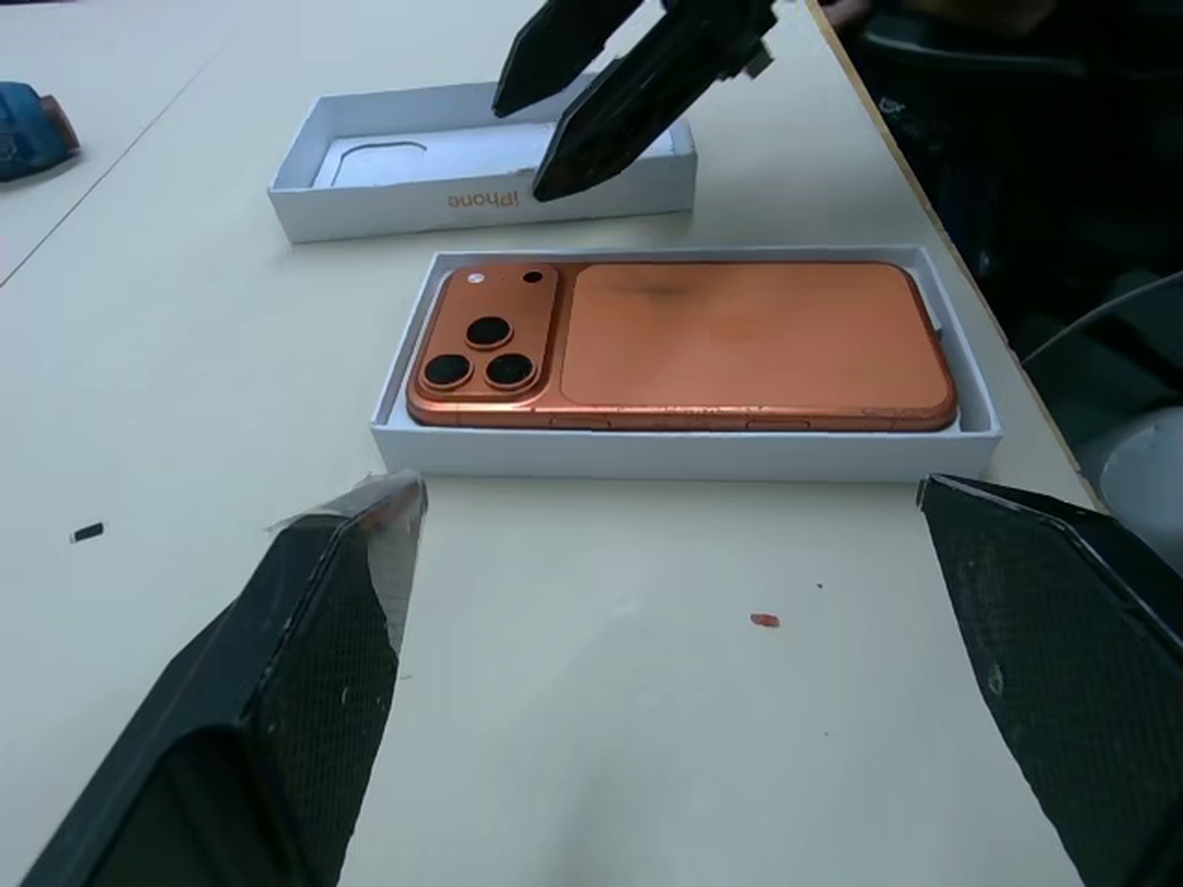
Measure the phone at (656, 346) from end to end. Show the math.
Physical size ≈ 16.1 cm
Endpoints: (420, 346), (938, 346)
Apparent size = 938 - 420 = 518 px
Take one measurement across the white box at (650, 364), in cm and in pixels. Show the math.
Physical size ≈ 18.0 cm
Endpoints: (392, 364), (976, 364)
Apparent size = 976 - 392 = 584 px
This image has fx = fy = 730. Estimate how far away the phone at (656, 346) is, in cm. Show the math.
Distance = focal length × physical size / apparent size = 730 × 16.1 / 518 = 22.7 cm
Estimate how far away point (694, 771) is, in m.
0.16
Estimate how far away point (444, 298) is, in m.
0.25
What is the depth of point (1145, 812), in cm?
6.2
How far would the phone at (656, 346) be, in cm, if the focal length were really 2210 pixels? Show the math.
Distance = focal length × physical size / apparent size = 2210 × 16.1 / 518 = 68.7 cm
